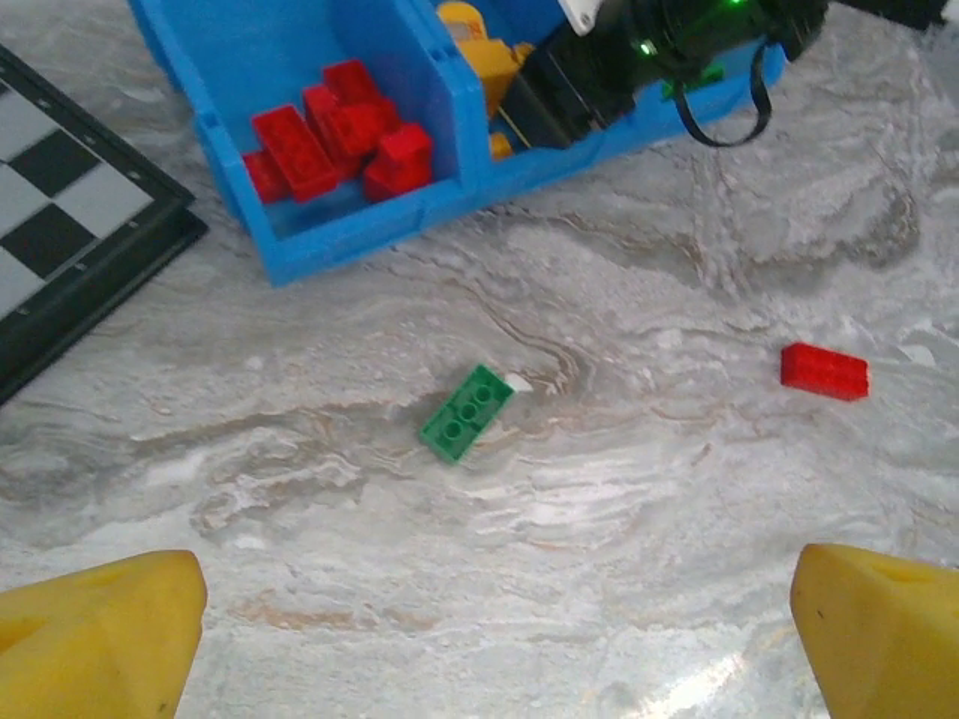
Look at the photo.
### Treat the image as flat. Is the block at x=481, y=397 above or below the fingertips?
Above.

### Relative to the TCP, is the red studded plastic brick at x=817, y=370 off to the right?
Yes.

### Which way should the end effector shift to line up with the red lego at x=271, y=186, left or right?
Left.

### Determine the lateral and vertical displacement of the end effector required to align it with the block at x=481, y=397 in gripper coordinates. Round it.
Left: 1 cm and down: 12 cm.

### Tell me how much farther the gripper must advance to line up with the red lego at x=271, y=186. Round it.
36 cm.

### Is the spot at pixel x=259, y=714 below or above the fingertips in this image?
Below.

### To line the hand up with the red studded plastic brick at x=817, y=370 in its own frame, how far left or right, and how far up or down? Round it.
Right: 25 cm and down: 13 cm.

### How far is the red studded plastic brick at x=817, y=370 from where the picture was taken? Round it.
46 cm.

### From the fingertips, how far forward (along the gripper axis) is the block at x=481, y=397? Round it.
28 cm.

